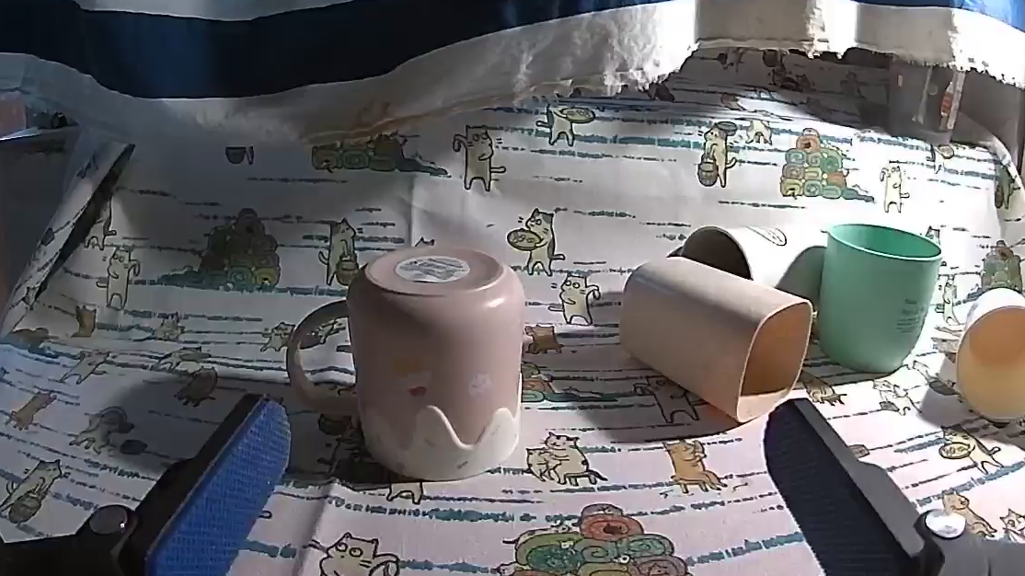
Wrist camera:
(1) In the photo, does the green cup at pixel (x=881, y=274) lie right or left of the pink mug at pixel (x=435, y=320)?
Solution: Right
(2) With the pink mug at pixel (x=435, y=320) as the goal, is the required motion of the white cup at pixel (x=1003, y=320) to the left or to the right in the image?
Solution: Left
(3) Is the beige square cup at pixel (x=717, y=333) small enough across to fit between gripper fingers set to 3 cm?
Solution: No
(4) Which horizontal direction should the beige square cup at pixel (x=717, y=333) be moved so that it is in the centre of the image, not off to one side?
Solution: Left
